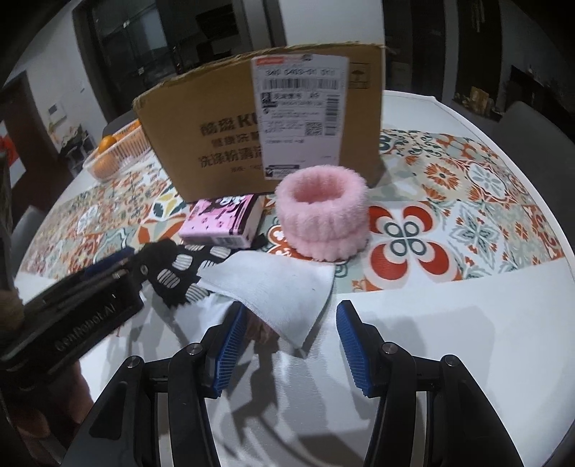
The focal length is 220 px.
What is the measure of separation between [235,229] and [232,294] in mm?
59

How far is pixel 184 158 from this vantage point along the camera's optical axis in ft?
0.653

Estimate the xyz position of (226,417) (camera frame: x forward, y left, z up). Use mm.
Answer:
(116, 44, -118)

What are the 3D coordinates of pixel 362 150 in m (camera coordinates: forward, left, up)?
(0.188, -0.068, 0.092)

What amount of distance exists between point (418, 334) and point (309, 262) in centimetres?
10.4

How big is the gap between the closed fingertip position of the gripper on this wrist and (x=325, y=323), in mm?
37

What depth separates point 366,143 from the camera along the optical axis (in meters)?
0.181

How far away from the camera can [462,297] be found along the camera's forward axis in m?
0.140

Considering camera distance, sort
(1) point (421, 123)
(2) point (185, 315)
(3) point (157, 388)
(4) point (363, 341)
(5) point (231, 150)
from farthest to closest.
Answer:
(1) point (421, 123)
(5) point (231, 150)
(2) point (185, 315)
(4) point (363, 341)
(3) point (157, 388)

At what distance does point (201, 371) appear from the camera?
6.8 centimetres

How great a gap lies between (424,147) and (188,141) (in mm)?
326

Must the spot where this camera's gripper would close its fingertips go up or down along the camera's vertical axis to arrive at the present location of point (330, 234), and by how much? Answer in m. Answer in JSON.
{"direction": "up", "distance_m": 0.046}

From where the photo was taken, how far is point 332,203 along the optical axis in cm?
15.0

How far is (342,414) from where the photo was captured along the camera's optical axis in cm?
11.1

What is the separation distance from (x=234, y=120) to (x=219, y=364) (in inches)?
7.23

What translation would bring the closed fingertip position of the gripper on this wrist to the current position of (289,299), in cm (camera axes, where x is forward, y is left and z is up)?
(1.8, 0.2, 0.1)

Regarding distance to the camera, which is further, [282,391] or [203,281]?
[203,281]

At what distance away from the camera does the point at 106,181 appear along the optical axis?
0.406 m

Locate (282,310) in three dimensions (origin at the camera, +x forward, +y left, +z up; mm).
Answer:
(141, 5, -41)

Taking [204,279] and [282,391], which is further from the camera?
[204,279]

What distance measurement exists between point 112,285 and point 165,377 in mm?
42

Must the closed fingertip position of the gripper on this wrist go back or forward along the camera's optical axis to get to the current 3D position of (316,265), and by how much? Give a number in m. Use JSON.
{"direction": "forward", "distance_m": 0.045}

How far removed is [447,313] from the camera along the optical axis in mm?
136

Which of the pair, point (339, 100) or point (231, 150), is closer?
point (339, 100)

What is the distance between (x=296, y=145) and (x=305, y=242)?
92 millimetres

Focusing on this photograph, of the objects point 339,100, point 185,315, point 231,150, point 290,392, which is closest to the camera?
point 290,392

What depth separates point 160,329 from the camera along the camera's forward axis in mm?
162
